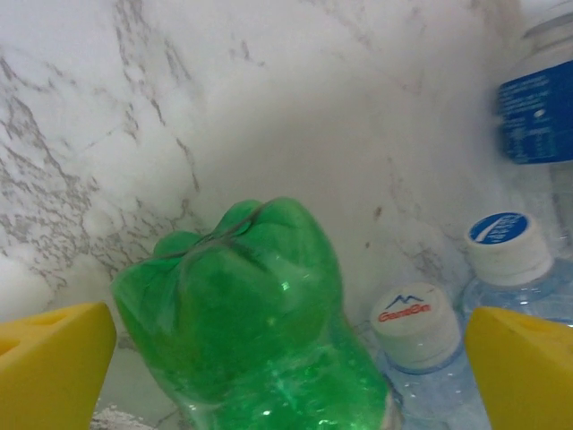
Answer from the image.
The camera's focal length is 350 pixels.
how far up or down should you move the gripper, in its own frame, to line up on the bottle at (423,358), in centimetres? down: 4.0
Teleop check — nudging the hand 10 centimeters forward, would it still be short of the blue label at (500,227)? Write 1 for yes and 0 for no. 0
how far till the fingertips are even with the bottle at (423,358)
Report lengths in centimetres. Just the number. 2.0
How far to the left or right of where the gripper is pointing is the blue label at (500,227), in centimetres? right: 9.4
